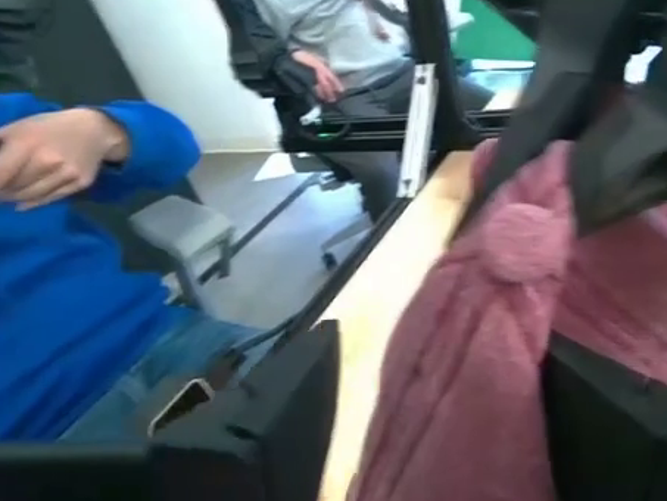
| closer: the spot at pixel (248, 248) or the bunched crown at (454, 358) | The bunched crown at (454, 358). |
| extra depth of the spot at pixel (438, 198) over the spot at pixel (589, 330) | 39 centimetres. |
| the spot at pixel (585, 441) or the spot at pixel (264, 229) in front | The spot at pixel (585, 441). |
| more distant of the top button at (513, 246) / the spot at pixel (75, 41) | The spot at pixel (75, 41). |
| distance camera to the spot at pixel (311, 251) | 209 centimetres. |
